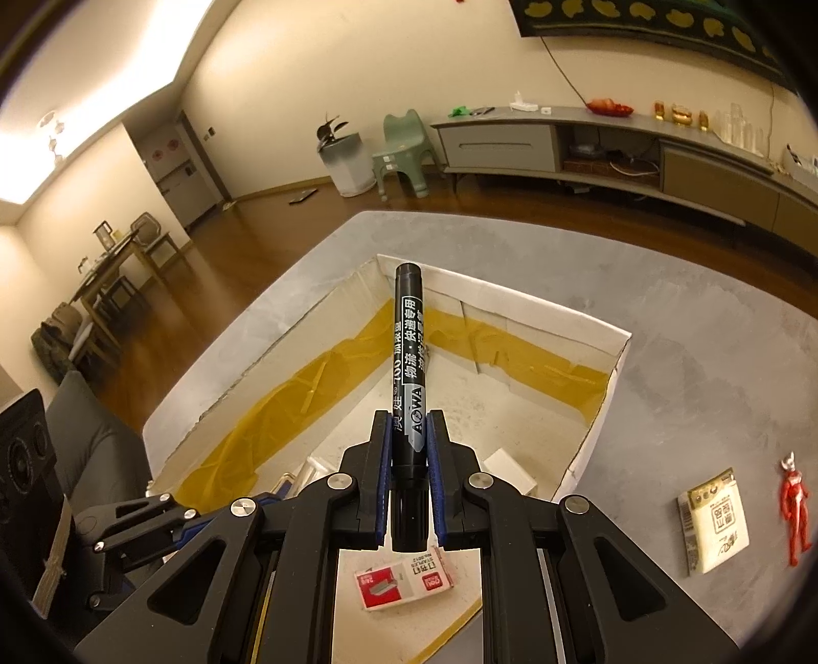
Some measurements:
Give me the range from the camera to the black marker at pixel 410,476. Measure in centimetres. 10.6 centimetres
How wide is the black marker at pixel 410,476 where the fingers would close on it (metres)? 0.012 metres
